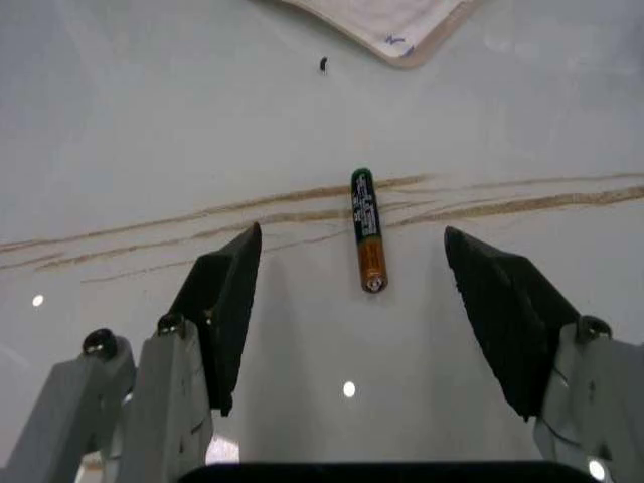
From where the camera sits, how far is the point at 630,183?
0.125 m

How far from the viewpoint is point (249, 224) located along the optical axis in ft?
0.455

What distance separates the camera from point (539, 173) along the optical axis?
0.133 meters

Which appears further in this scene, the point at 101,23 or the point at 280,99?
the point at 101,23

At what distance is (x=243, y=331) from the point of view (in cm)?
10.6

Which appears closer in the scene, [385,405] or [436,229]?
[385,405]

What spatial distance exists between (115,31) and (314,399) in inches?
10.49

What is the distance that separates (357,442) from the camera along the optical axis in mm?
93

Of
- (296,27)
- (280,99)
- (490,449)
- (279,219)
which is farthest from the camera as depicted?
(296,27)

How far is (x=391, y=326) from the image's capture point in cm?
10.9

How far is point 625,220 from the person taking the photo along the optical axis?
0.118 m

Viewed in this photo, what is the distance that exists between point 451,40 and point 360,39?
53mm

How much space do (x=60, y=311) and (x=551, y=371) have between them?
16.7cm

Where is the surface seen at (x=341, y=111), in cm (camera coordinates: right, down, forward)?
(1.2, -5.1, 17.0)

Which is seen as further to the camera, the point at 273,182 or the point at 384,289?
the point at 273,182

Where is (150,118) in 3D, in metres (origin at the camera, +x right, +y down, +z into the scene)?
(-0.097, -0.053, 0.187)

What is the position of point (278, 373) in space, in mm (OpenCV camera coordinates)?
(-13, 32, 106)

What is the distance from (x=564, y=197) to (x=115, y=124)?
0.226 m

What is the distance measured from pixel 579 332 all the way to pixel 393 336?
0.049 meters

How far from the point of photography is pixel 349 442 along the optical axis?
93 millimetres

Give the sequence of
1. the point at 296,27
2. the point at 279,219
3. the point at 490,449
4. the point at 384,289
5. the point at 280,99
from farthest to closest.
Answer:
1. the point at 296,27
2. the point at 280,99
3. the point at 279,219
4. the point at 384,289
5. the point at 490,449

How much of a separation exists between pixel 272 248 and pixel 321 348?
0.039 m

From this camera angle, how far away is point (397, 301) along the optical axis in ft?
0.372
